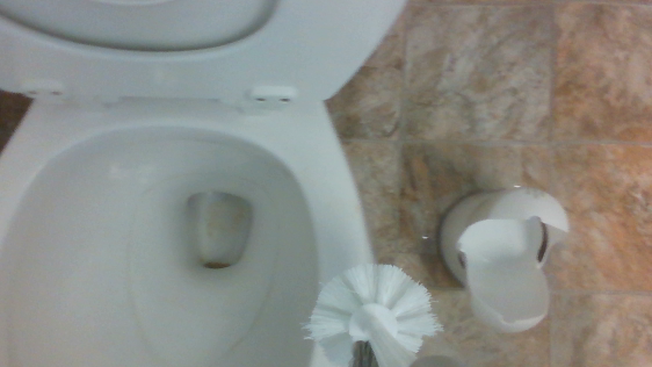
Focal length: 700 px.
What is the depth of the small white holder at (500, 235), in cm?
95.4
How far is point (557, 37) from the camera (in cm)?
100.4
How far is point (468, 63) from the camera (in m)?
1.01
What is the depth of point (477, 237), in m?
0.88
